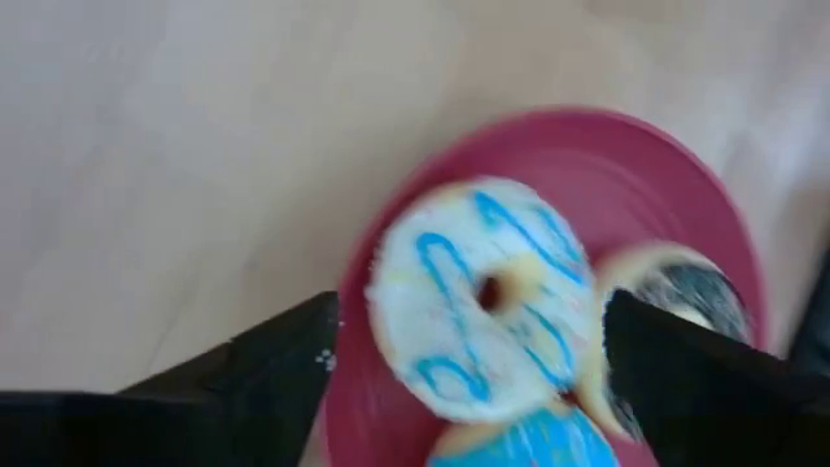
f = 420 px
Which way and how far, horizontally and vertically, to line the fingers up with the white donut located at (486,318)? (in centimetres)
1.2 to the right, 1.5 down
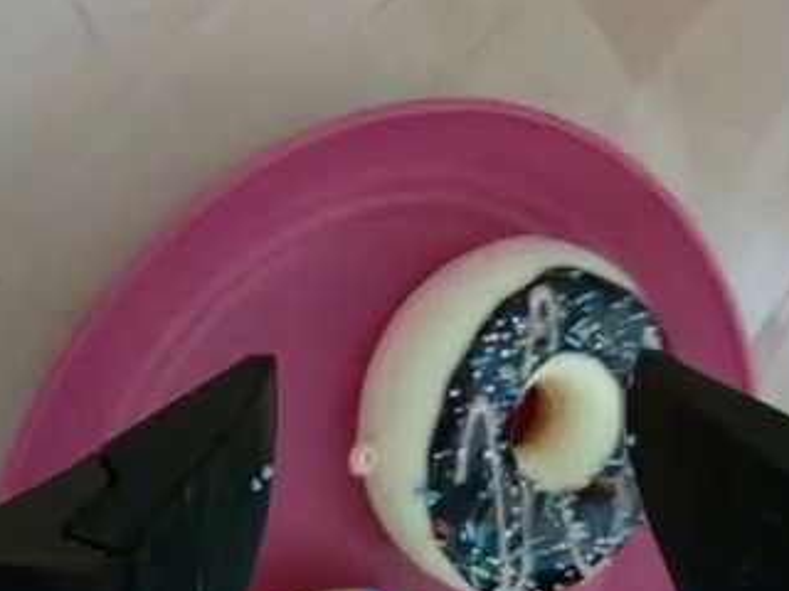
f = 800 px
Which way and how far, horizontally and vertically, to line the fingers up with the chocolate donut? (in centimetres)
2.9 to the right, 4.8 down
